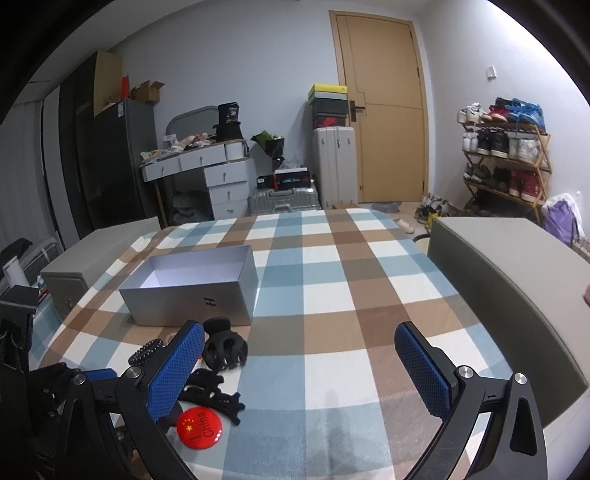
Q: Which is more close to camera, the surface at (321, 142) or the red badge at (199, 428)? Answer in a sentence.
A: That would be the red badge at (199, 428).
Q: How far from the camera would you say the open silver box at (192, 295) is? Report lengths in millimeters. Tell me briefly.
A: About 235 mm.
Q: What's the depth to the surface at (291, 267)? Report lengths in millimeters. Tell me briefly.
A: 373 mm from the camera.
